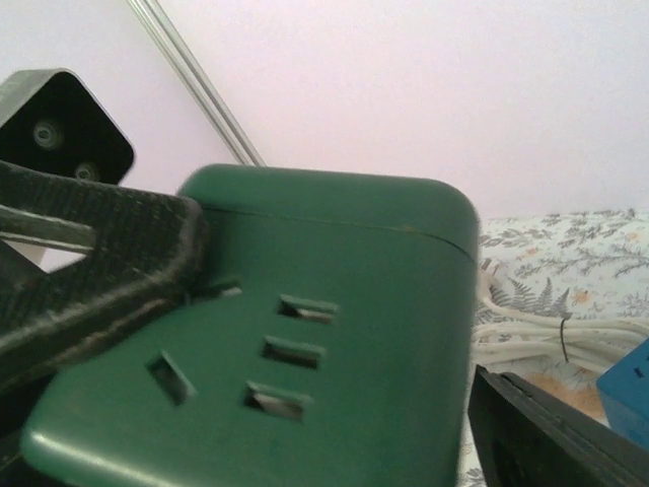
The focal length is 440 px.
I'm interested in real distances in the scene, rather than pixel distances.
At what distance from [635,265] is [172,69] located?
0.697 meters

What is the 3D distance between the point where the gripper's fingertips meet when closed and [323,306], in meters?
0.042

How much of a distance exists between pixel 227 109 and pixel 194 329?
76.0 centimetres

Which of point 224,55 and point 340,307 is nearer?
point 340,307

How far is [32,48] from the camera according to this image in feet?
1.868

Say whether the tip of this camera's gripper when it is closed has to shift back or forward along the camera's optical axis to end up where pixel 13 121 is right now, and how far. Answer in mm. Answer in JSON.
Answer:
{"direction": "forward", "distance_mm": 27}

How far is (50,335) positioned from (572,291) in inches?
19.52

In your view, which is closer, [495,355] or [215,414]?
[215,414]

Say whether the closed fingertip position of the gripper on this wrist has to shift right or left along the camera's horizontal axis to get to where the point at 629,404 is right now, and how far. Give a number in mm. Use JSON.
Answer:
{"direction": "right", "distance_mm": 180}

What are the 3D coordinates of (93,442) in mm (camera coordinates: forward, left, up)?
(50, 28, -24)

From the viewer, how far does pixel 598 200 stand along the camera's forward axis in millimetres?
522

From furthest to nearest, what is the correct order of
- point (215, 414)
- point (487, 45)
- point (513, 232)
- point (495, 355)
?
1. point (513, 232)
2. point (487, 45)
3. point (495, 355)
4. point (215, 414)

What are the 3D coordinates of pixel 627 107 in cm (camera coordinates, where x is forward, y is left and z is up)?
(43.9, -29.6, 13.3)

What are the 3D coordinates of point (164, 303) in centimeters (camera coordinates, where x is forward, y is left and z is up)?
(6.1, 2.3, -0.9)

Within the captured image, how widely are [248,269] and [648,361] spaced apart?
30.1 cm

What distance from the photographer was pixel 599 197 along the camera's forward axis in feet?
1.700

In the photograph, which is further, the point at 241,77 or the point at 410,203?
the point at 241,77

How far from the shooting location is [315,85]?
622 mm

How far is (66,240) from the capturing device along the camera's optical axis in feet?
0.232

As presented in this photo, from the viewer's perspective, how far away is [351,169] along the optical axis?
0.714 m

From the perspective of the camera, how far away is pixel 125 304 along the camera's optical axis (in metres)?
0.059

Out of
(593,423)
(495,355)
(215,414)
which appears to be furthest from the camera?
(495,355)

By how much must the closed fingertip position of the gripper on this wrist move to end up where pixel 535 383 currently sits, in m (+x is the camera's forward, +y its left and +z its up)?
(0.303, -0.192, -0.091)

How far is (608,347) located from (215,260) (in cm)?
38.6

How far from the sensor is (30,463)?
0.055 meters

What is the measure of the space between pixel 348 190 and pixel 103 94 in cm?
68.4

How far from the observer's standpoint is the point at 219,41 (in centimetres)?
66.0
